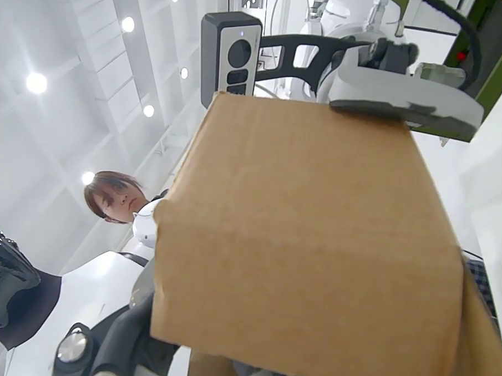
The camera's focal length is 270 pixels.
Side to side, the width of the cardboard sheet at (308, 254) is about 7.5 centimetres.
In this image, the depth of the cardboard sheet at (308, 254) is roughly 6.3 centimetres.
